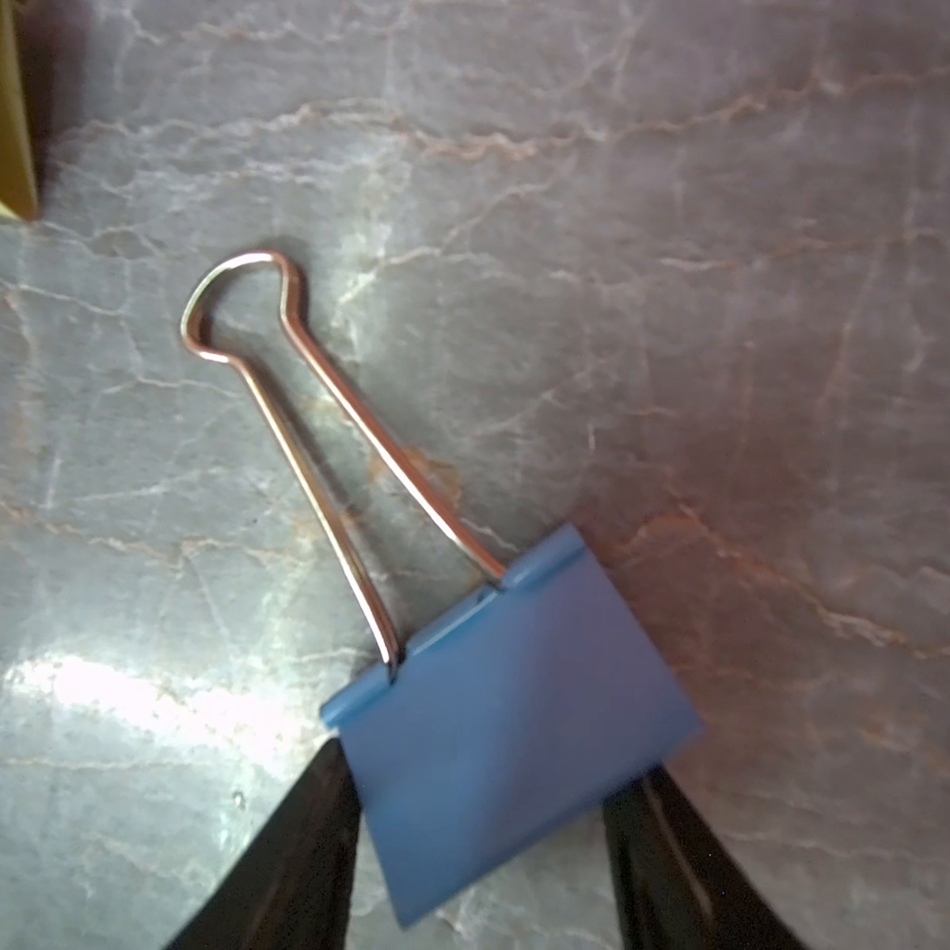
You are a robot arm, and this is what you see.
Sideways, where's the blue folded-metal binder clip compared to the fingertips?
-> right by 0.8 centimetres
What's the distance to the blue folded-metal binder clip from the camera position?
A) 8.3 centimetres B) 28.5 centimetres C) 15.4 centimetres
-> A)
